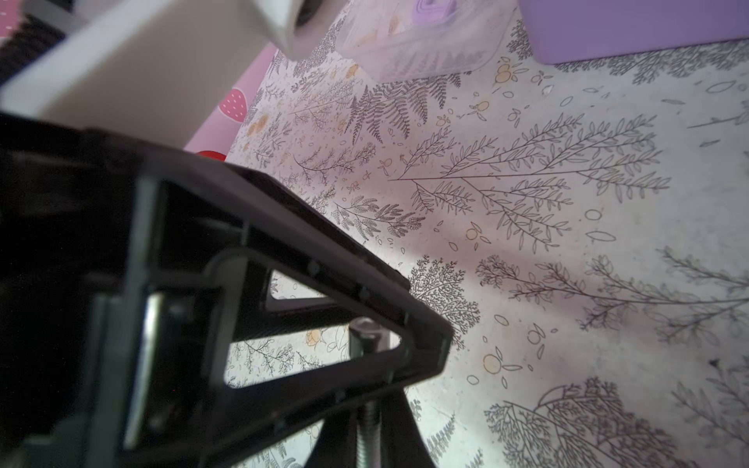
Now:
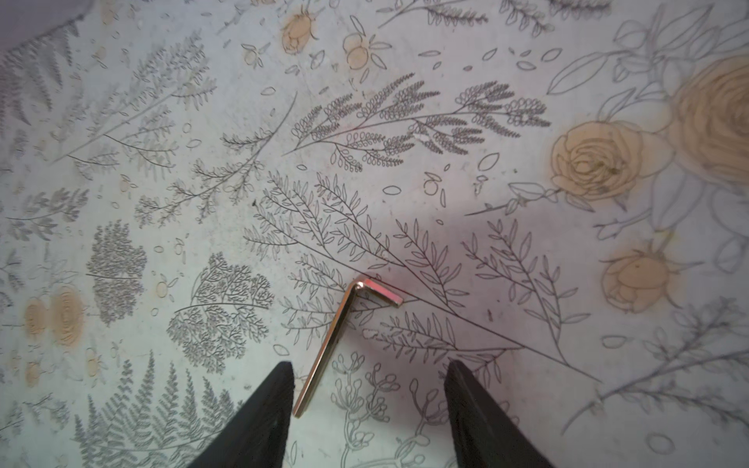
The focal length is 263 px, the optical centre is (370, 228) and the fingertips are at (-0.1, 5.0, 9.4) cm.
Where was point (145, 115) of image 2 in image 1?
[526, 179]
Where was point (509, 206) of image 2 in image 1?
out of view
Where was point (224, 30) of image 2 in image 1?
[707, 126]
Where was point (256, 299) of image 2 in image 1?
out of view
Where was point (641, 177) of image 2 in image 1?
out of view
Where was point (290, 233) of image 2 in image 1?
out of view
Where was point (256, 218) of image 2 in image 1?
[711, 383]
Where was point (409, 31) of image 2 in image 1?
out of view
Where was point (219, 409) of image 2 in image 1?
out of view
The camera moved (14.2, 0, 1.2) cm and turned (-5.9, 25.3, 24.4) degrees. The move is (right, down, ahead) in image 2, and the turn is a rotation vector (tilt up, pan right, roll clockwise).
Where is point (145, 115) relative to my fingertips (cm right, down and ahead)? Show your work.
Same point in image 1: (526, 179)
Lens distortion: small
With the camera's turn undone = (526, 179) rotated by (5.9, -25.3, -24.4) degrees = (365, 126)
Shift in x = 365 - 145 = 220 px
Pixels from centre = 365 - 370 = -5 px
Depth = (focal length * move right - pixels from centre * move ahead) / shift = (263 * 14.2 - (-5) * 1.2) / 220 = (3734.6 - (-6)) / 220 = 3740.6 / 220 = 17.0 cm
Right of the camera ~ -14.6 cm
Down from the camera ~ -6.9 cm
From the fingertips = (right, down, depth) - fingertips = (-14.6, -6.9, 17.0) - (-0.1, 5.0, 9.4) = (-14.5, -11.9, 7.6) cm
Between the fingers? no
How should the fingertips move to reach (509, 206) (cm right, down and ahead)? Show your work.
Same point in image 1: out of view, so can't triangulate
Estimated depth ~ 10.0 cm
Right of the camera = (x - centre x) * depth / focal length = (509 - 370) * 10.0 / 263 = 5.3 cm
Down from the camera = (y - centre y) * depth / focal length = (206 - 228) * 10.0 / 263 = -0.8 cm
From the fingertips = (right, down, depth) - fingertips = (5.3, -0.8, 10.0) - (-0.1, 5.0, 9.4) = (5.4, -5.8, 0.6) cm
Between the fingers? no
